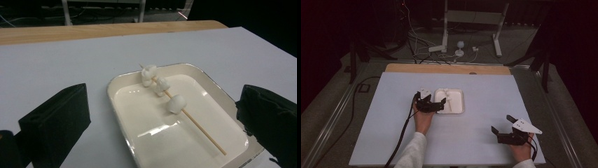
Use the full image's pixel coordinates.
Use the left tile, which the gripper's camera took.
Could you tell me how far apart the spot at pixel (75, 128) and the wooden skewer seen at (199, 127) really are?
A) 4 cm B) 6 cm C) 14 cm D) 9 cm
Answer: C
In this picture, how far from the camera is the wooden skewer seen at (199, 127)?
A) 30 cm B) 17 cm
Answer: B
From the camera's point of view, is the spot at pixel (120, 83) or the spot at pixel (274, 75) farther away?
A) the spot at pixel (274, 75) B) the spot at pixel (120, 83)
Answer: A
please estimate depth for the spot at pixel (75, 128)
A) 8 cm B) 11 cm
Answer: A
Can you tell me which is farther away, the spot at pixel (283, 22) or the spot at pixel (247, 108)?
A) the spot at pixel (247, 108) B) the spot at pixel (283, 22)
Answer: B
